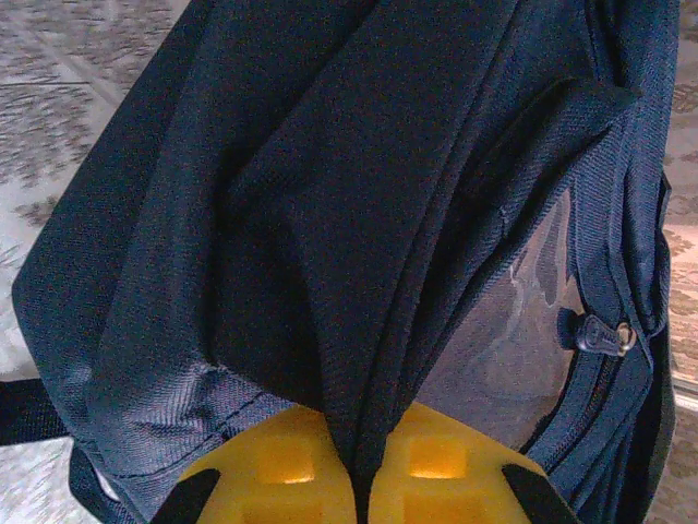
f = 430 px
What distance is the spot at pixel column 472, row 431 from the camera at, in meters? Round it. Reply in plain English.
The depth of the spot at pixel column 472, row 431 is 0.07 m.
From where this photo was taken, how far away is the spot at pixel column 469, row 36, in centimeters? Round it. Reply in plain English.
Along the camera's viewing axis, the spot at pixel column 469, row 36 is 10 cm out.
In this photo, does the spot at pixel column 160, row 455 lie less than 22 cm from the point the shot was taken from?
yes
